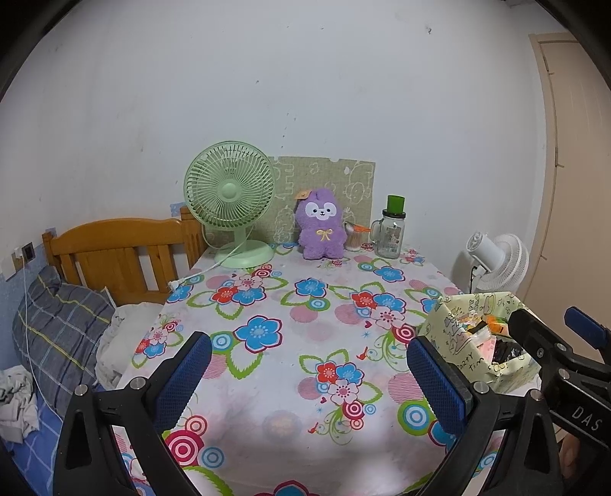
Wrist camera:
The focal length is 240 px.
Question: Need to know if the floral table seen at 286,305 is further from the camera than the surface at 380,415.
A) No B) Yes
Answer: B

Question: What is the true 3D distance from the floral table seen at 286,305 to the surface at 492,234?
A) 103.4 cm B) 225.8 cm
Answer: A

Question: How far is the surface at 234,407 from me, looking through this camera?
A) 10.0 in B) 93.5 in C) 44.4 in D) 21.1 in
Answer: A

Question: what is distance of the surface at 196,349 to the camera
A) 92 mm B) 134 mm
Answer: A

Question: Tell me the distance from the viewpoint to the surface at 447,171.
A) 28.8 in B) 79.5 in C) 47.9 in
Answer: A

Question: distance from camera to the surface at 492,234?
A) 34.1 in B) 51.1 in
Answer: A

